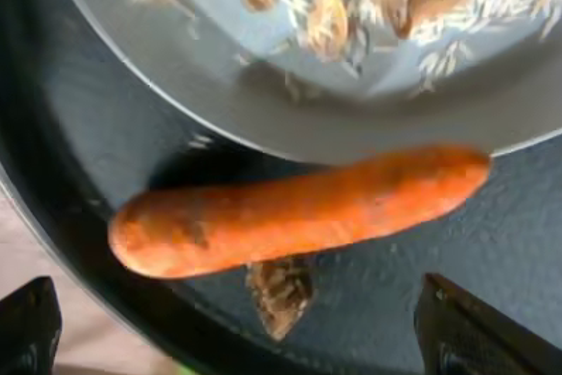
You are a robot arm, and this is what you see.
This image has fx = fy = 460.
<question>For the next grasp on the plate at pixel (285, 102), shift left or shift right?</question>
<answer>Easy: right.</answer>
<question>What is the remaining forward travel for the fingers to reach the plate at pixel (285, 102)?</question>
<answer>Around 7.9 cm forward.</answer>
